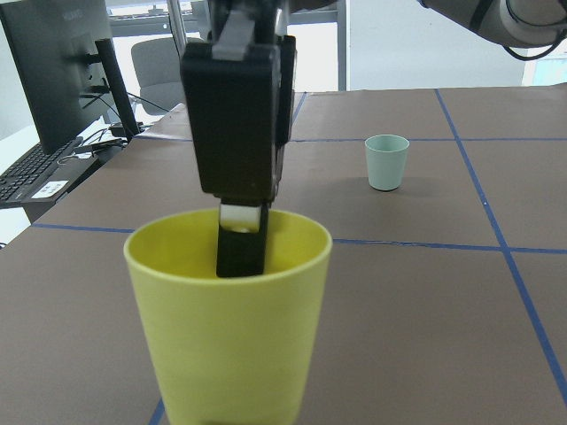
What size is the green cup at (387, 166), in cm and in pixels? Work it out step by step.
Real span: about 10.5 cm
Opposite edges: (387, 135), (387, 190)
Span in the image = 190 - 135 = 55 px
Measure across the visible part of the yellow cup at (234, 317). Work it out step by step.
Real span: about 6.4 cm
Opposite edges: (141, 317), (318, 317)
Span in the image = 318 - 141 = 177 px
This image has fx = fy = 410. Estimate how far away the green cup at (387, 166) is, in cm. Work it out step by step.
Depth = focal length * real span / span in the image = 410 * 10.5 / 55 = 78.3 cm
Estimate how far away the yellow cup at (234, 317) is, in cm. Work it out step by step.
Depth = focal length * real span / span in the image = 410 * 6.4 / 177 = 14.8 cm
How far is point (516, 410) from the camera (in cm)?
39.4
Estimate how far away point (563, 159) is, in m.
0.813
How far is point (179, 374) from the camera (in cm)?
14.6
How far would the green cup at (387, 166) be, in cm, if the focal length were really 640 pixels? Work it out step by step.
Depth = focal length * real span / span in the image = 640 * 10.5 / 55 = 122.2 cm
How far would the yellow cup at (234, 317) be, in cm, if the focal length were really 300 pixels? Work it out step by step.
Depth = focal length * real span / span in the image = 300 * 6.4 / 177 = 10.8 cm
